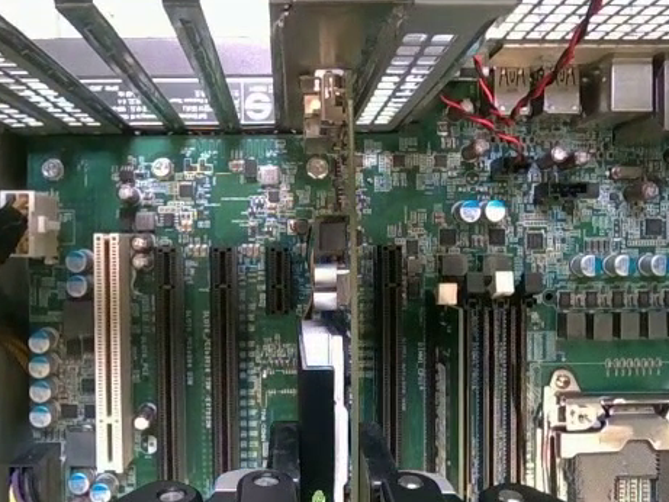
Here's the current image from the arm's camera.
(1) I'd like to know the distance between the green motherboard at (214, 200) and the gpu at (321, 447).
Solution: 10.4 centimetres
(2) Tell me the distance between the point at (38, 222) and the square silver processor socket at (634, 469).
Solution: 23.6 centimetres
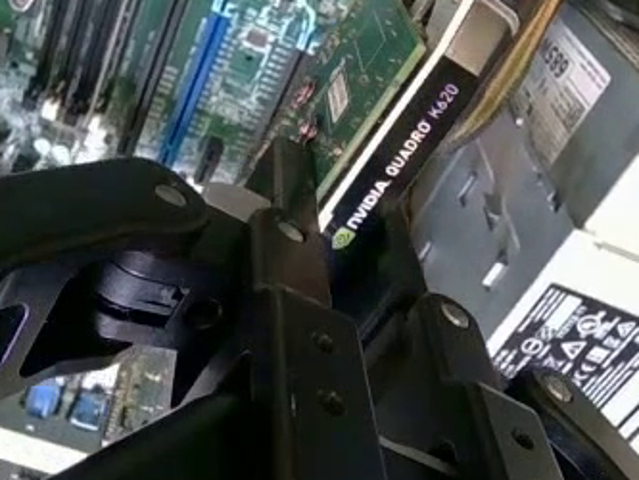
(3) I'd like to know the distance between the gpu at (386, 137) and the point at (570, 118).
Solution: 16.1 centimetres
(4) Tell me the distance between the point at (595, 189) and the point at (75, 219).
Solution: 19.2 centimetres
